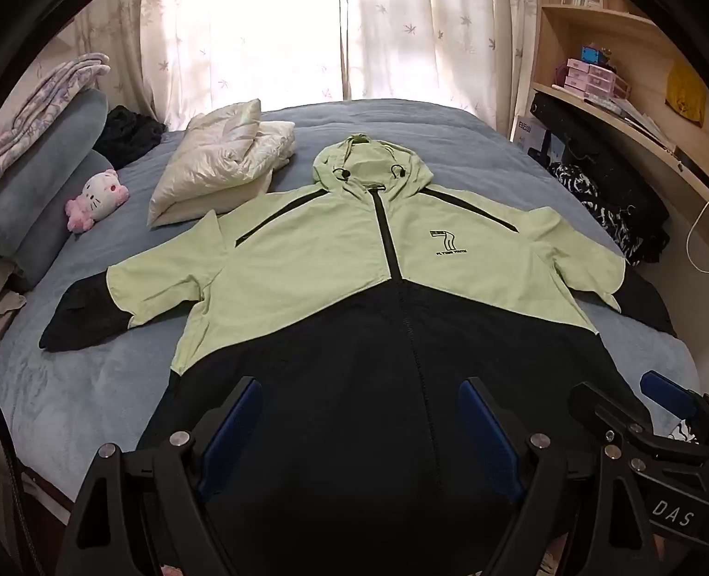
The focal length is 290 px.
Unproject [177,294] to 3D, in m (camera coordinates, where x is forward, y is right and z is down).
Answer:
(0.321, -0.233, 0.005)

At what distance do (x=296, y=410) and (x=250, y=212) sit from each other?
0.363m

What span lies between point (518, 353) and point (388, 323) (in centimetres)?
15.4

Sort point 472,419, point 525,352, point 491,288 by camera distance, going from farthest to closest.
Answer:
point 491,288
point 525,352
point 472,419

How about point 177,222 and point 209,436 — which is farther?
point 177,222

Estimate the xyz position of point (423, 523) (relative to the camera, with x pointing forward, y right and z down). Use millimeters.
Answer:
(157, 53, 179)

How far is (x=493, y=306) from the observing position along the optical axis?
1.070 ft

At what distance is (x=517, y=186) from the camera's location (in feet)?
1.869

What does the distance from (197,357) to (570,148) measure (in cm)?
127.0

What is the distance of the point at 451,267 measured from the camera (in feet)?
1.263

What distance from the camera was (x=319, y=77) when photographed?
3.470 feet

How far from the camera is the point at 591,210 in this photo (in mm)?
677

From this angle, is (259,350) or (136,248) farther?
(136,248)

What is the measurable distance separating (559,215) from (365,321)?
1.469 feet

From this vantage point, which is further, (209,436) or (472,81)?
(472,81)

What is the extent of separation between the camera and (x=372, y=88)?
1.113 metres

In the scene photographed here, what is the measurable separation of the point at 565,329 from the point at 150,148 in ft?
4.994

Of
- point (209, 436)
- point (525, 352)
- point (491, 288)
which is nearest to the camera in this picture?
point (209, 436)

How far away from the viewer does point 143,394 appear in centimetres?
24.7

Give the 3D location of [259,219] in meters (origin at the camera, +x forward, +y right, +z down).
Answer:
(0.458, -0.162, -0.119)

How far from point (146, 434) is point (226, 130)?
0.556 meters

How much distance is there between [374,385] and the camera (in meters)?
0.256

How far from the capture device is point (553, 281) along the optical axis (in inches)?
13.68
